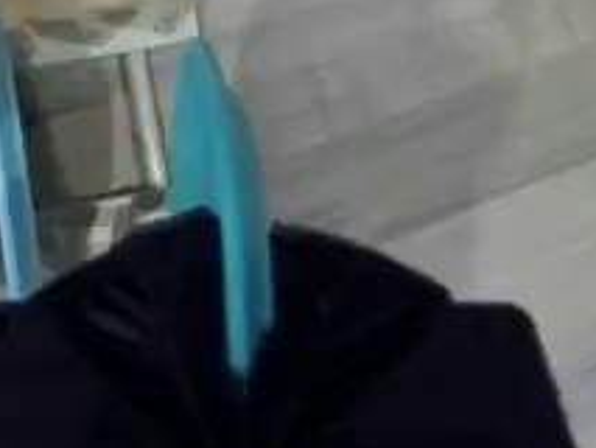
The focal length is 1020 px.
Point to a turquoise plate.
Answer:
(208, 169)

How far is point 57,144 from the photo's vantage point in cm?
38.5

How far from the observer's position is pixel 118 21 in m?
0.378

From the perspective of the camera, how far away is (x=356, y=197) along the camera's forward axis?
40.9 centimetres

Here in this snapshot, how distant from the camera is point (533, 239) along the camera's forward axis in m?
0.423

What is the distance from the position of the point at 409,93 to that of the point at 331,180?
4.7 cm

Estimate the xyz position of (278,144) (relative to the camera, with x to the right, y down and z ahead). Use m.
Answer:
(-0.008, -0.032, 0.402)

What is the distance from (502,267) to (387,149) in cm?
6.8

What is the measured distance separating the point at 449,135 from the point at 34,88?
0.164 m

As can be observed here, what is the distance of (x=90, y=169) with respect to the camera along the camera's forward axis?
15.29 inches

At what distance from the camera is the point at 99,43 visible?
14.64 inches

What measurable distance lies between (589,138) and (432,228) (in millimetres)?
75

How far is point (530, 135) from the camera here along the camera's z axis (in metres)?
0.419

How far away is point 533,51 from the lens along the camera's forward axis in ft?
1.365

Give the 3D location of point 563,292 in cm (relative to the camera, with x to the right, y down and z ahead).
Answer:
(10.8, 2.8, 42.8)
